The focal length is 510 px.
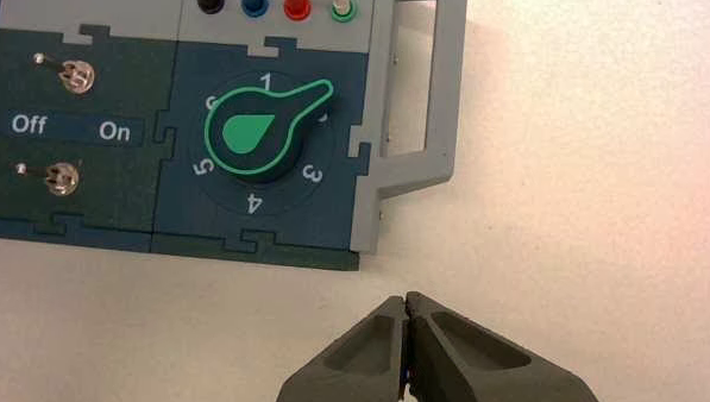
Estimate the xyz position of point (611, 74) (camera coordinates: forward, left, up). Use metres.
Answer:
(0.279, -0.144, 0.071)

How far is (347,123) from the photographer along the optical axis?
25.6cm

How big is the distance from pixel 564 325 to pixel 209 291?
0.616 ft

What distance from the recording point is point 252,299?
0.267 meters

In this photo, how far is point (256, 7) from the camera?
26.3cm

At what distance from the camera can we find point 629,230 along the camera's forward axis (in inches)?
10.45

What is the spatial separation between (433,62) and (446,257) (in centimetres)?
10.1

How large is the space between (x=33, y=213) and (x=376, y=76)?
189 millimetres

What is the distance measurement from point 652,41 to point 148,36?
0.276 m

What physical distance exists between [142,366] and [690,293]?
11.51 inches

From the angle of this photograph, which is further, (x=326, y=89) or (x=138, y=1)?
(x=138, y=1)

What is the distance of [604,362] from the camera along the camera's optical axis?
255 mm

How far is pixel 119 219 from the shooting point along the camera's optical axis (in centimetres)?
26.0

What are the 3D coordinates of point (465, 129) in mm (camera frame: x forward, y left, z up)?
(280, -62, 40)

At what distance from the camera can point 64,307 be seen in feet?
0.881

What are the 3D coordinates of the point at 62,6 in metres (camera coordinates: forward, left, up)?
(0.278, 0.155, 0.103)

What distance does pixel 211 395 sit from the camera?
26.2 centimetres

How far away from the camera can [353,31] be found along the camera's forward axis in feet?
0.859

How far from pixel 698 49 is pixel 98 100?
329 millimetres
